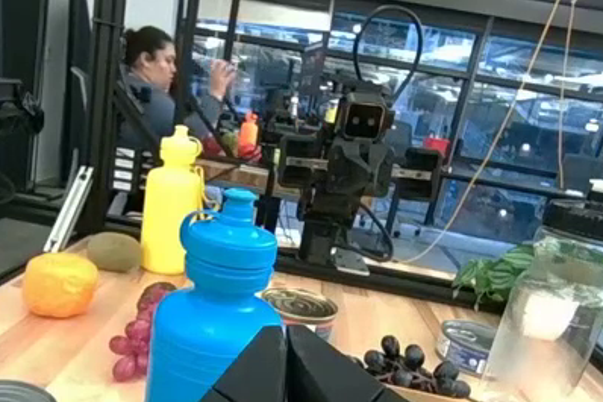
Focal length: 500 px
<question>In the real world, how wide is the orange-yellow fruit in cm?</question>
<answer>6.9 centimeters</answer>
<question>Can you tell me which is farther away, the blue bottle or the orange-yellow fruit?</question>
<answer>the orange-yellow fruit</answer>
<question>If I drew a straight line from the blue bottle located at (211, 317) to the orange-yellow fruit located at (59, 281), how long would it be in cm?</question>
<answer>31.1 centimeters</answer>
